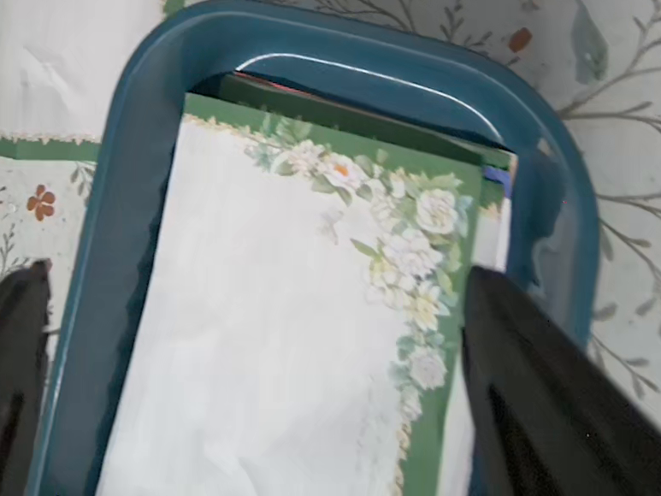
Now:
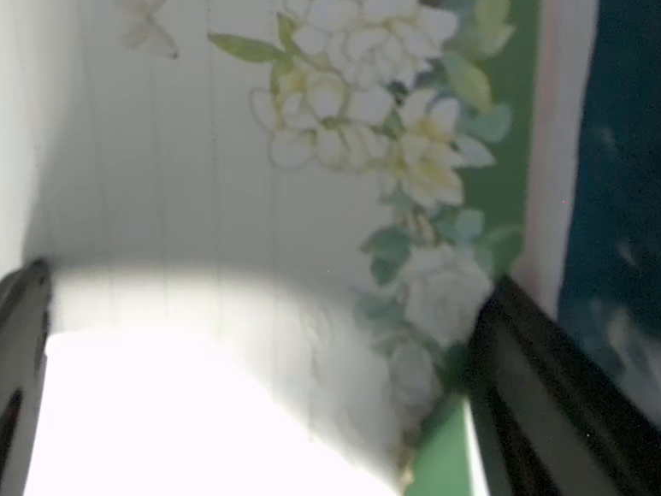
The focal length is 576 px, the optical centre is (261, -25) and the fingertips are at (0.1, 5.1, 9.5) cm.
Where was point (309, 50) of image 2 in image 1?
[387, 255]
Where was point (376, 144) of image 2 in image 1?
[407, 299]
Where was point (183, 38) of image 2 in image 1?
[341, 237]
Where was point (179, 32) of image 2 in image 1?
[340, 234]
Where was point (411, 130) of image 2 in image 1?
[421, 296]
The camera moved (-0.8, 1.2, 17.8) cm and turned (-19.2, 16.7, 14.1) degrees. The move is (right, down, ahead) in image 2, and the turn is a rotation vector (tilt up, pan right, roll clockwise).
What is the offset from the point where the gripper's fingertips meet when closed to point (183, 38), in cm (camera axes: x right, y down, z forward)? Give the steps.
In image 1: (341, 237)
Lens distortion: small, but non-square pixels can throw off triangulation
Depth ≈ 7.6 cm
Right of the camera = (x - centre x) × depth / focal length = (183 - 261) × 7.6 / 576 = -1.0 cm
Down from the camera = (y - centre y) × depth / focal length = (38 - (-25)) × 7.6 / 576 = 0.8 cm
Offset = (right, down, depth) - fingertips = (-1.0, 0.8, 7.6) - (0.1, 5.1, 9.5) = (-1.1, -4.3, -1.9) cm
Between the fingers? no
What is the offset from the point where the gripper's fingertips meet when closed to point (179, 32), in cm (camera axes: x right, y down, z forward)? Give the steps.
In image 1: (340, 234)
Lens distortion: small, but non-square pixels can throw off triangulation
Depth ≈ 7.6 cm
Right of the camera = (x - centre x) × depth / focal length = (179 - 261) × 7.6 / 576 = -1.1 cm
Down from the camera = (y - centre y) × depth / focal length = (32 - (-25)) × 7.6 / 576 = 0.8 cm
Offset = (right, down, depth) - fingertips = (-1.1, 0.8, 7.6) - (0.1, 5.1, 9.5) = (-1.2, -4.3, -1.9) cm
Between the fingers? no
